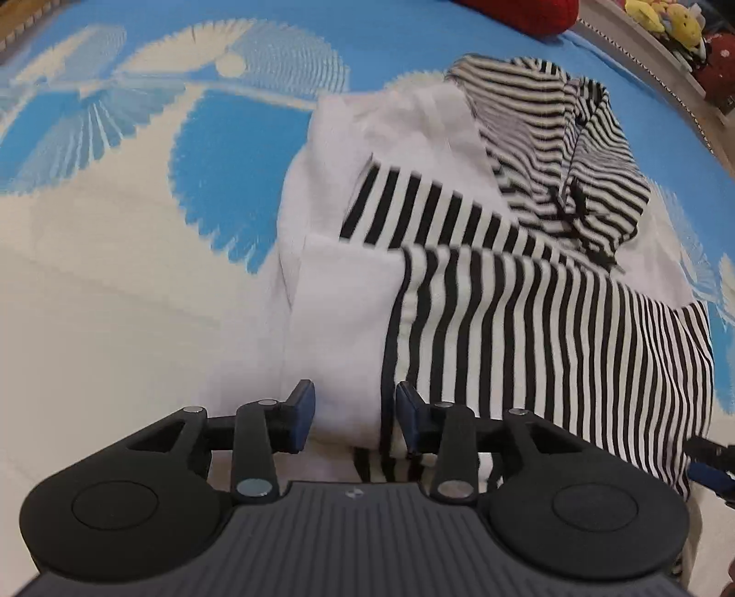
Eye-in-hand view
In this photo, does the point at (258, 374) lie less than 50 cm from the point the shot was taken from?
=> yes
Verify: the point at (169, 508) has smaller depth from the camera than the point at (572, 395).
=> yes
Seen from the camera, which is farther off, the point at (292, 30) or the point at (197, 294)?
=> the point at (292, 30)
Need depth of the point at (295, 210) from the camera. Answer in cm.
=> ~19.5 cm
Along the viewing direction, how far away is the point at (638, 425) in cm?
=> ~20.4 cm
